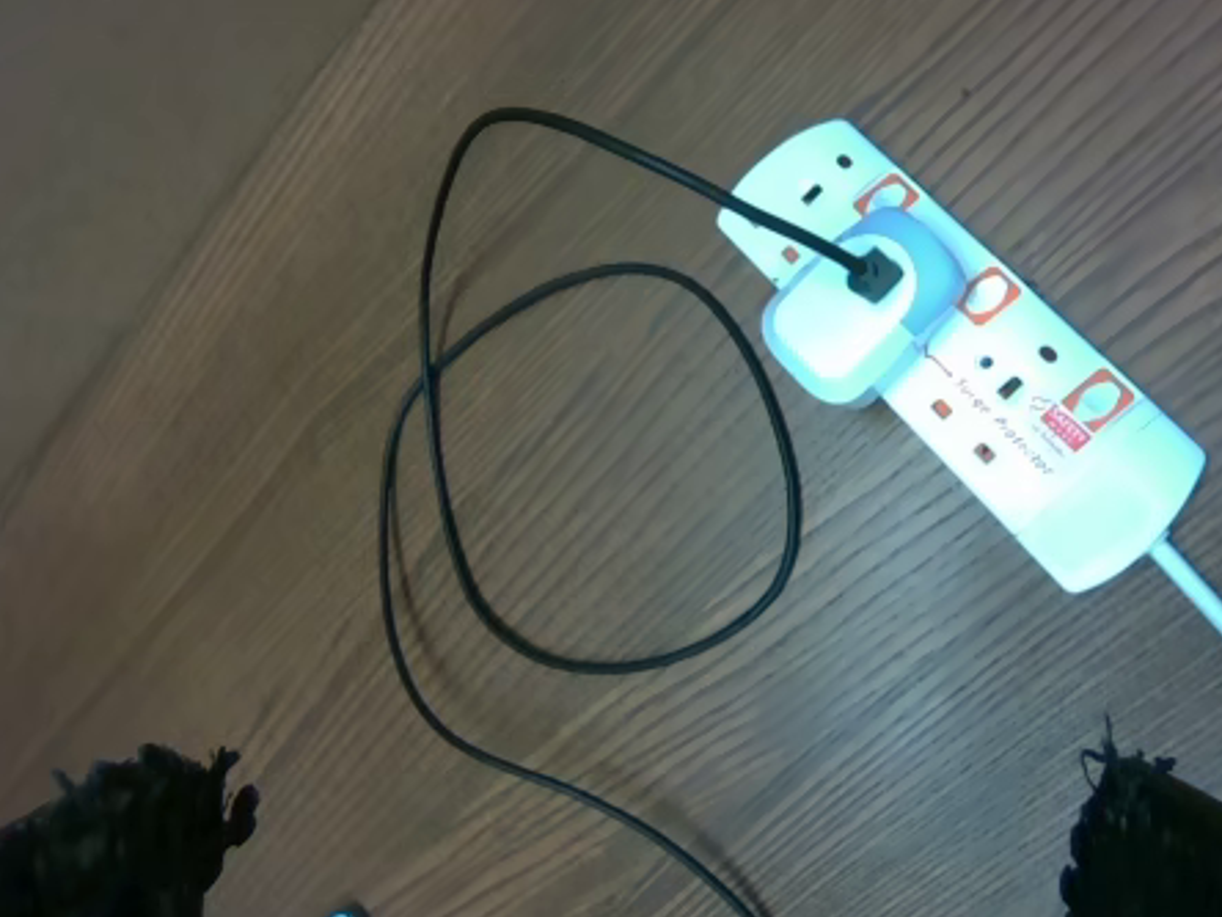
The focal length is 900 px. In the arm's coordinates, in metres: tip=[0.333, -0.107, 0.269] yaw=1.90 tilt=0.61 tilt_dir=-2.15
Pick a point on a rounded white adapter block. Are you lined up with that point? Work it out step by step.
Rounded white adapter block: at (840, 337)
Going straight down, the gripper lands at: (947, 590)
Gap right in the picture ≈ -0.030 m
Gap up in the picture ≈ 0.093 m
Picture right, in the arm's axes = (cos(yaw), sin(yaw)) = (cos(1.90), sin(1.90)) = (-0.323, 0.946)
Picture up, in the arm's axes = (-sin(yaw), cos(yaw)) = (-0.946, -0.323)
Move = gap right * picture right + gap up * picture up = -0.030 * (-0.323, 0.946) + 0.093 * (-0.946, -0.323) = (-0.078, -0.058) m
New position = tip + move = (0.333, -0.107) + (-0.078, -0.058) = (0.255, -0.165) m
Length of the move = sqrt((-0.078)^2 + (-0.058)^2) = 0.097 m
Lined up (within 0.02 m)? 0.097 >= 0.02, so no
